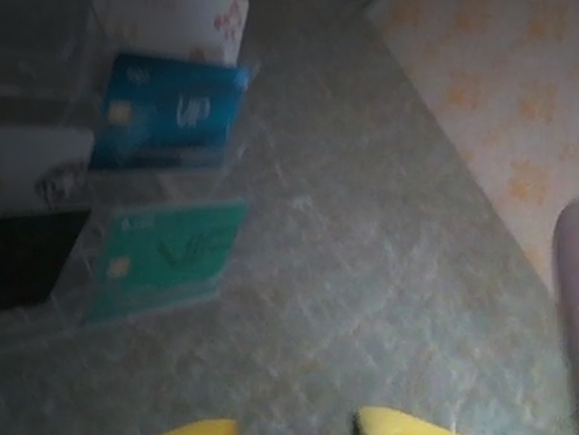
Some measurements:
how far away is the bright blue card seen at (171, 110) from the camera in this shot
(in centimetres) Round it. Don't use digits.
thirty-one centimetres
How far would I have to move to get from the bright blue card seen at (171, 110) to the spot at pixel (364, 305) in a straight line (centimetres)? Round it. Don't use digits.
twenty-two centimetres
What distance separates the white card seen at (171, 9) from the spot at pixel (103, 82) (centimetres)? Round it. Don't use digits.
five centimetres
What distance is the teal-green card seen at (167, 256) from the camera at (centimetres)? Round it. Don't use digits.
thirty-two centimetres
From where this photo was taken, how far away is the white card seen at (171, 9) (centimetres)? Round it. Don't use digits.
thirty centimetres
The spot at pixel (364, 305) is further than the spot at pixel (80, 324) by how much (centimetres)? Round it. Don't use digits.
seventeen centimetres
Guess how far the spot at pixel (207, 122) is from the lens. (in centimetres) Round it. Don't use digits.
thirty-three centimetres
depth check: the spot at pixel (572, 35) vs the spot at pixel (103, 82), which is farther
the spot at pixel (572, 35)
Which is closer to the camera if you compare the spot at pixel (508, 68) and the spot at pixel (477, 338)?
the spot at pixel (477, 338)
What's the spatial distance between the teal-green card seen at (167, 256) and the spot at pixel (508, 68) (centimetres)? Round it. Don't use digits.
sixty-one centimetres
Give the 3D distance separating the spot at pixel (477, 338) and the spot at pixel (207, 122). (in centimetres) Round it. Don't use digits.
thirty-two centimetres
